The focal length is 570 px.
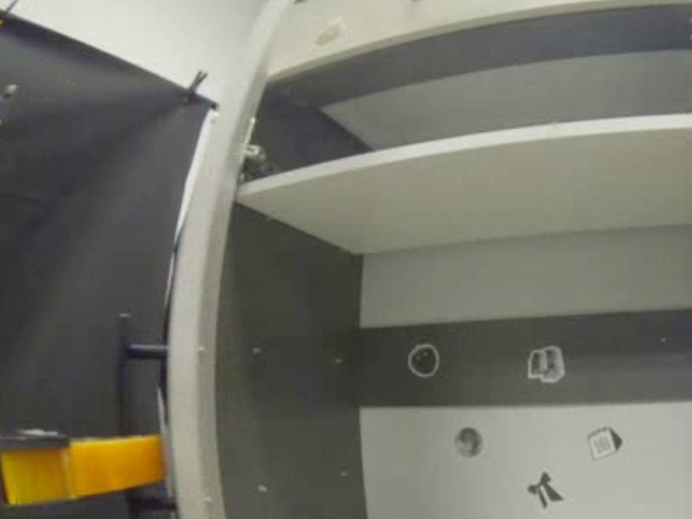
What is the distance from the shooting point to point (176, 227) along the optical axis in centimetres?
132.4

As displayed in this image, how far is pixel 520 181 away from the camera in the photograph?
50.1 centimetres

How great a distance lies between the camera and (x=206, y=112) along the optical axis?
1.422 meters

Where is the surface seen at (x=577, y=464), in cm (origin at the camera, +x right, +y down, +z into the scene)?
(26.4, 27.7, 57.7)

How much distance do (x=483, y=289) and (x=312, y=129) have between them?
0.330 metres

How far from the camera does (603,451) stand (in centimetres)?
56.2

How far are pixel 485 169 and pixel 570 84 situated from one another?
196 mm

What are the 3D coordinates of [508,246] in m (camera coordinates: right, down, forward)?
(0.211, -0.020, 0.712)

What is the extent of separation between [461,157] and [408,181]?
2.84 inches

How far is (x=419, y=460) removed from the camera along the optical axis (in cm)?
70.1

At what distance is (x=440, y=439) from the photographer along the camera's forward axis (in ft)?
2.268

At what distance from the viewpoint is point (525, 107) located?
2.080 feet

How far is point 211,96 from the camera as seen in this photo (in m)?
1.469

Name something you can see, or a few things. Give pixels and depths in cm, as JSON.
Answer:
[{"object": "shoe cabinet", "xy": [542, 488], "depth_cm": 59.3}]

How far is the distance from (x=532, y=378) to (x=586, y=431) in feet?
0.331

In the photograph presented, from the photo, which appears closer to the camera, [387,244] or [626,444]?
[626,444]

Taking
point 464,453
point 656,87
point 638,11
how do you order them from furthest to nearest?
point 464,453, point 656,87, point 638,11

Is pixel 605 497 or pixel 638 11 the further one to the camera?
pixel 605 497
